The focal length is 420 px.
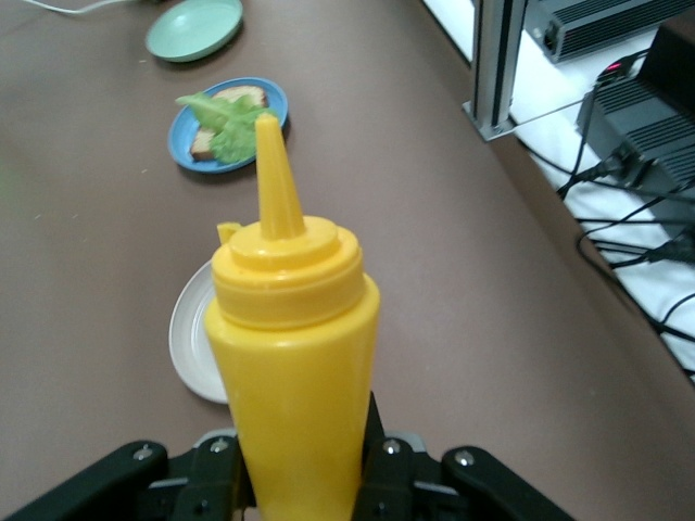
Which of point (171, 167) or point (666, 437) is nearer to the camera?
point (666, 437)

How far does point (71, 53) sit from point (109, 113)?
0.922 ft

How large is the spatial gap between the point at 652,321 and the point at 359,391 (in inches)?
17.20

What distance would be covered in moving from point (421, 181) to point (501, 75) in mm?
157

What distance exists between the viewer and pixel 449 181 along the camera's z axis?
0.549 meters

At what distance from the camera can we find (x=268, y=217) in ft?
0.293

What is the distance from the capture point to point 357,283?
9.2 centimetres

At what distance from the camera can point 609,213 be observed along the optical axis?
1.581 feet

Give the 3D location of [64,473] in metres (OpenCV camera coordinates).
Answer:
(-0.321, 0.238, 0.468)

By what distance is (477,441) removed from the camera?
399 mm

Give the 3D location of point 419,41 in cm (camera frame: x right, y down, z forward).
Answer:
(11.6, -36.9, 69.7)

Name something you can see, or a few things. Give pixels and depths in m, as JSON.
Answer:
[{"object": "bottle", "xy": [292, 369], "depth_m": 0.087}]

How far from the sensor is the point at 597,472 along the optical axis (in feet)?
1.205

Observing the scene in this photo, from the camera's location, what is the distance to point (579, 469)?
0.371m

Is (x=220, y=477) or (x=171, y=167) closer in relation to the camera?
(x=220, y=477)

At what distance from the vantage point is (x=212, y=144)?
24.35 inches

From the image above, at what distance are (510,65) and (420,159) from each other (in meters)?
0.155

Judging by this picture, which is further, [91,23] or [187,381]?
[91,23]
